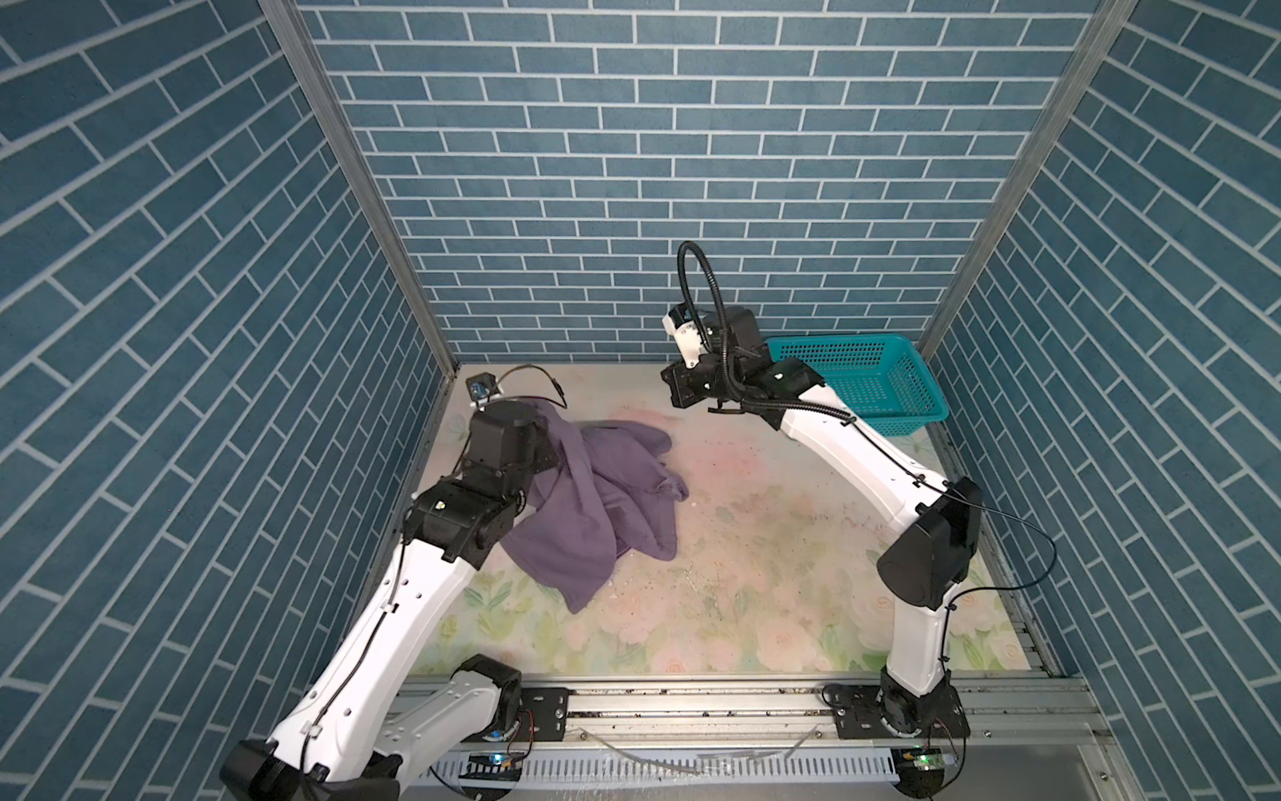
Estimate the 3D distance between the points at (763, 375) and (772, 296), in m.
0.56
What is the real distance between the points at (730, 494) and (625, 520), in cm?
24.8
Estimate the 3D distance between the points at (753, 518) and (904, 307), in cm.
60.9
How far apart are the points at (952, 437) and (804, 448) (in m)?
0.77
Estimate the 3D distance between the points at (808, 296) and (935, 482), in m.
0.70
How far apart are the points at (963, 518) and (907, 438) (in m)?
0.65
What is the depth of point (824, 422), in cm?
55.3
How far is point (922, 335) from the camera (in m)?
1.21
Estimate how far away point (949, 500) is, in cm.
52.2
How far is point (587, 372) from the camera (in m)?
1.24
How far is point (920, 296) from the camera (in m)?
1.12
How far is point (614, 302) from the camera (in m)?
1.13
